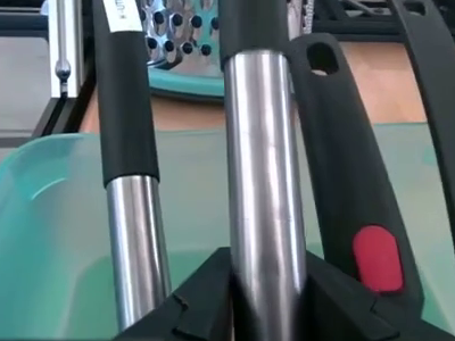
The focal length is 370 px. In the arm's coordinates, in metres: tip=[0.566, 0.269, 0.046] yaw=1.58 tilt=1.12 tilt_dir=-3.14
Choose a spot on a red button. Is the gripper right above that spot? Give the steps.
Red button: at (379, 259)
Going straight down, the gripper lands at: (267, 265)
Error right in the image ≈ 0.031 m
Error up in the image ≈ -0.002 m
Image right, in the arm's axes = (cos(yaw), sin(yaw)) = (cos(1.58), sin(1.58)) = (-0.009, 1.000)
Image up, in the arm's axes = (-sin(yaw), cos(yaw)) = (-1.000, -0.009)
Move = error right · image right + error up · image up = 0.031 · (-0.009, 1.000) + (-0.002) · (-1.000, -0.009) = (0.002, 0.031) m
New position = tip + move = (0.566, 0.269) + (0.002, 0.031) = (0.568, 0.300) m
Length of the move = √(0.002² + 0.031²) = 0.031 m
Lined up (within 0.02 m)? 0.031 ≥ 0.02, so no
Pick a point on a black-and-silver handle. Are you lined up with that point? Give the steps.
Black-and-silver handle: at (130, 171)
Going straight down, the gripper lands at: (267, 265)
Error right in the image ≈ -0.043 m
Error up in the image ≈ 0.025 m
Image right, in the arm's axes = (cos(yaw), sin(yaw)) = (cos(1.58), sin(1.58)) = (-0.009, 1.000)
Image up, in the arm's axes = (-sin(yaw), cos(yaw)) = (-1.000, -0.009)
Move = error right · image right + error up · image up = -0.043 · (-0.009, 1.000) + 0.025 · (-1.000, -0.009) = (-0.025, -0.043) m
New position = tip + move = (0.566, 0.269) + (-0.025, -0.043) = (0.541, 0.226) m
Length of the move = √((-0.025)² + (-0.043)²) = 0.050 m
Lined up (within 0.02 m)? 0.050 ≥ 0.02, so no
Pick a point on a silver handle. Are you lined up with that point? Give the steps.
Silver handle: at (266, 267)
Going straight down, the gripper lands at: (267, 265)
Error right in the image ≈ -0.003 m
Error up in the image ≈ -0.016 m
Image right, in the arm's axes = (cos(yaw), sin(yaw)) = (cos(1.58), sin(1.58)) = (-0.009, 1.000)
Image up, in the arm's axes = (-sin(yaw), cos(yaw)) = (-1.000, -0.009)
Move = error right · image right + error up · image up = -0.003 · (-0.009, 1.000) + (-0.016) · (-1.000, -0.009) = (0.016, -0.003) m
New position = tip + move = (0.566, 0.269) + (0.016, -0.003) = (0.582, 0.266) m
Length of the move = √(0.016² + (-0.003)²) = 0.016 m
Lined up (within 0.02 m)? 0.016 < 0.02, so yes
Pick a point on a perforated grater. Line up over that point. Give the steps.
Perforated grater: at (182, 46)
Going straight down, the gripper lands at: (267, 265)
Error right in the image ≈ -0.046 m
Error up in the image ≈ 0.195 m
Image right, in the arm's axes = (cos(yaw), sin(yaw)) = (cos(1.58), sin(1.58)) = (-0.009, 1.000)
Image up, in the arm's axes = (-sin(yaw), cos(yaw)) = (-1.000, -0.009)
Move = error right · image right + error up · image up = -0.046 · (-0.009, 1.000) + 0.195 · (-1.000, -0.009) = (-0.195, -0.048) m
New position = tip + move = (0.566, 0.269) + (-0.195, -0.048) = (0.371, 0.221) m
Length of the move = √((-0.195)² + (-0.048)²) = 0.201 m
Lined up before the move (within 0.02 m)? 0.201 ≥ 0.02, so no
